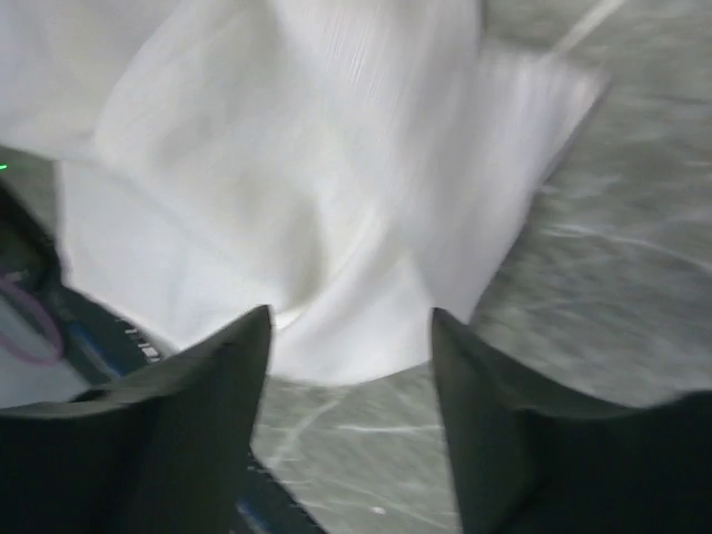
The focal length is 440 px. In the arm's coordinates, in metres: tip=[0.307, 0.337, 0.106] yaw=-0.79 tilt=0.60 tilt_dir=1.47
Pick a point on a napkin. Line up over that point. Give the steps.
Napkin: pixel (313, 167)
Where the gripper would land: (419, 240)
Error right in the picture ≈ -0.062 m
Error up in the picture ≈ 0.030 m
Picture right, in the arm's axes = (cos(yaw), sin(yaw)) = (cos(-0.79), sin(-0.79)) = (0.704, -0.710)
Picture up, in the arm's axes = (-sin(yaw), cos(yaw)) = (0.710, 0.704)
Move = error right × picture right + error up × picture up = -0.062 × (0.704, -0.710) + 0.030 × (0.710, 0.704) = (-0.022, 0.065) m
Target = tip + move = (0.307, 0.337) + (-0.022, 0.065) = (0.285, 0.402) m
Distance to move = √((-0.022)² + 0.065²) = 0.069 m
Lined up already (within 0.02 m)? 0.069 ≥ 0.02, so no
